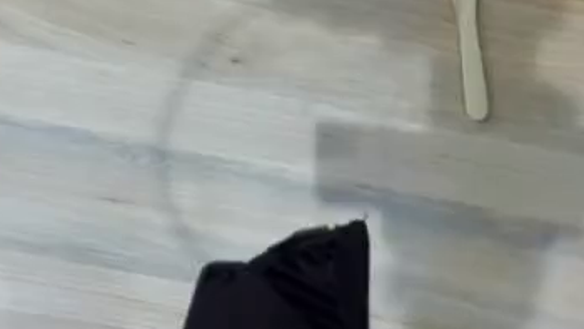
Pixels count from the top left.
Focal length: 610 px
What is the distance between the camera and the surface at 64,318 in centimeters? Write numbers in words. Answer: forty-four centimetres
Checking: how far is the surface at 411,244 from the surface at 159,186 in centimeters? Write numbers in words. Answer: seventeen centimetres
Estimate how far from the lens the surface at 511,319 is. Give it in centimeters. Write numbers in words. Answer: thirty-nine centimetres
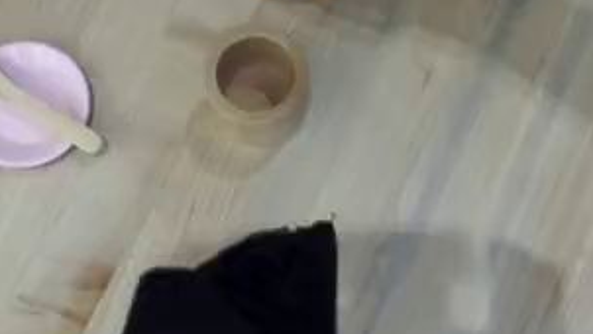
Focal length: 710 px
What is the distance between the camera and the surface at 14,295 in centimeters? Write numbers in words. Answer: forty-three centimetres
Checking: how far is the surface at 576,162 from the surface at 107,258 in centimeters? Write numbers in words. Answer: thirty centimetres
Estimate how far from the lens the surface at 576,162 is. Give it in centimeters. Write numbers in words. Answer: forty-five centimetres
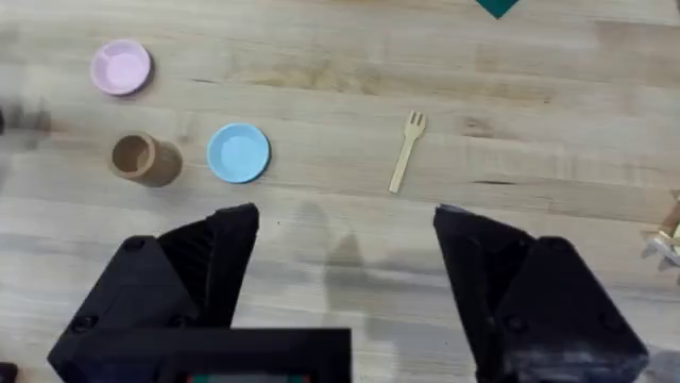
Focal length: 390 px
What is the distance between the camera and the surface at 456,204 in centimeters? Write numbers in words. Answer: forty-eight centimetres
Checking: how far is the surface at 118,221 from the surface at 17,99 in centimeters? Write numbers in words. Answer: twenty-three centimetres
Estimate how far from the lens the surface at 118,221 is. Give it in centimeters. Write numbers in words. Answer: forty-nine centimetres
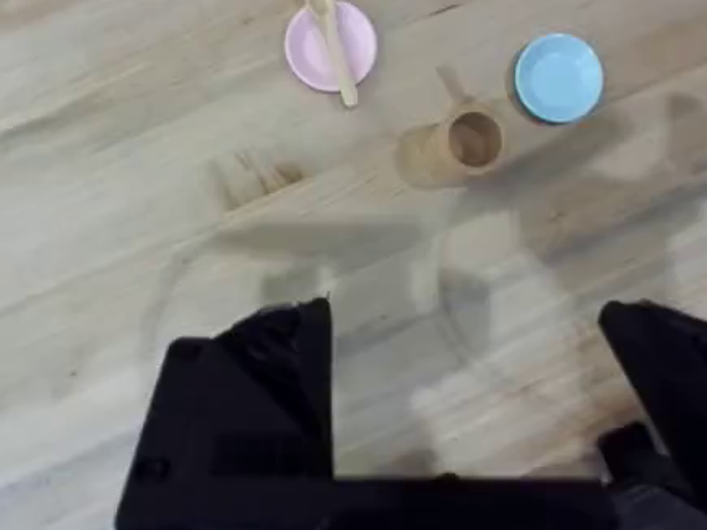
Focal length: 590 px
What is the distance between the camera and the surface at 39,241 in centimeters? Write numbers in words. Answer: forty-nine centimetres
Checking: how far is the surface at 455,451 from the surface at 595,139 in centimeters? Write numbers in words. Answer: thirty-one centimetres
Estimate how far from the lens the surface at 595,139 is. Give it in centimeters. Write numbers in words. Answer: fifty-four centimetres
